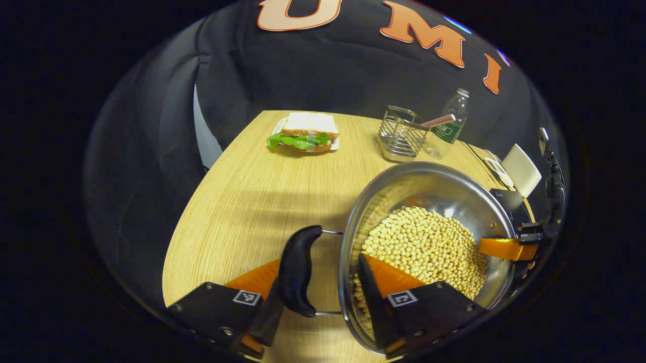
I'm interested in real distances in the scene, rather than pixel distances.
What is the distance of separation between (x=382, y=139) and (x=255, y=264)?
1.146ft

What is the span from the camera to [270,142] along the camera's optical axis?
0.265m

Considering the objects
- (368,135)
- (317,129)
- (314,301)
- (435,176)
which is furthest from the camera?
(368,135)

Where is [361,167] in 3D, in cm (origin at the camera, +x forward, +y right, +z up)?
(28.2, 7.0, 3.5)

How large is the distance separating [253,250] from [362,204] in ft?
0.443

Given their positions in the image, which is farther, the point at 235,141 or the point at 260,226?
the point at 235,141

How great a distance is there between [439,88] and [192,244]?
2.528 ft

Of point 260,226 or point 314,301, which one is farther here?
point 260,226

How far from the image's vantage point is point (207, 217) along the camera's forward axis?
179 millimetres

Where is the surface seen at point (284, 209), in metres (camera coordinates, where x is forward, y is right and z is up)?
(0.206, -0.050, -0.037)

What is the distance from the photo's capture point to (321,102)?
1.619 feet

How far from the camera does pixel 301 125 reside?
0.906 feet

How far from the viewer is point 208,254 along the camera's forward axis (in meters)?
0.143

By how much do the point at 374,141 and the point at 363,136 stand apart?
0.032 m

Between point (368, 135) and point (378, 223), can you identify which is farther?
point (368, 135)

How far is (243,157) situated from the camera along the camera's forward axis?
0.274m

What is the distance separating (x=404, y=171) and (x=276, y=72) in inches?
20.76

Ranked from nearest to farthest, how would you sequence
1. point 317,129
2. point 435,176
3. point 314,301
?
point 314,301 < point 435,176 < point 317,129

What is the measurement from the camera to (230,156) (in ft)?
0.893

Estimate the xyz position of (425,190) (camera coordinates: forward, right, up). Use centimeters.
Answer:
(19.0, 14.1, -1.0)

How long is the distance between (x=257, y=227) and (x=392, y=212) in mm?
172

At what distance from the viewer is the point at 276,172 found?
10.00 inches

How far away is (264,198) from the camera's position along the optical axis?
0.215 meters
